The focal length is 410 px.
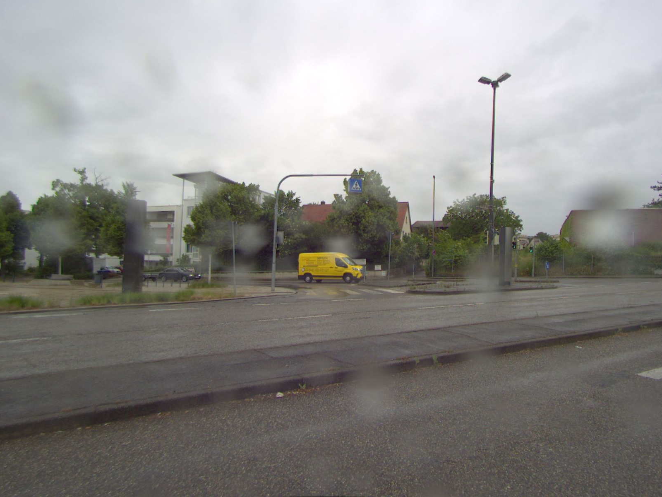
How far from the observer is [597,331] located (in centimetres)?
787

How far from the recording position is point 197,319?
887 cm

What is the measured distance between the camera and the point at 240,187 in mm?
50423

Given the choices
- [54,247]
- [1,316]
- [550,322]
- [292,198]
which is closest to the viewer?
[550,322]

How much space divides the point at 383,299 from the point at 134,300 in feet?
26.2

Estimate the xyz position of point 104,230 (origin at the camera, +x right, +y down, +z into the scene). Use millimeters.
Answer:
(-17125, -1317, 30551)

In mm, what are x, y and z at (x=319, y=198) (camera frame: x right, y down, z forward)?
(-2006, -8421, 71722)

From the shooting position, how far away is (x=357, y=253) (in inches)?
1838

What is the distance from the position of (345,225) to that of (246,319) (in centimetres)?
3373

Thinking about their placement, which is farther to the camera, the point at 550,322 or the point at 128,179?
the point at 128,179

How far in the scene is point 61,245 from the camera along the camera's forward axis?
34.5 meters

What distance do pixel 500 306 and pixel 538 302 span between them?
6.71 feet

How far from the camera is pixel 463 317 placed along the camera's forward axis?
9589 millimetres

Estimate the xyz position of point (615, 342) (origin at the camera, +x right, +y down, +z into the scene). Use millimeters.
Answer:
(5011, 1581, 7215)

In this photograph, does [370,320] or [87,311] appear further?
[87,311]

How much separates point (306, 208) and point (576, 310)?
62947mm

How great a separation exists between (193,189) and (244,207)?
26.2 meters

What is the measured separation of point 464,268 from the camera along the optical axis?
138ft

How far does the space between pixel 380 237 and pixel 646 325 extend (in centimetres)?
3618

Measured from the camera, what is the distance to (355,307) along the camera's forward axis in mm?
11272

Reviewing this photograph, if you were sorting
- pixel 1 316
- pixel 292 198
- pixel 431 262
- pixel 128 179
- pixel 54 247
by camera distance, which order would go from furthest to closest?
pixel 292 198 > pixel 431 262 > pixel 54 247 > pixel 128 179 > pixel 1 316

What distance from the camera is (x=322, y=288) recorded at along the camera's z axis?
33.7 m

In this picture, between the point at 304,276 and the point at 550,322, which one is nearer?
the point at 550,322
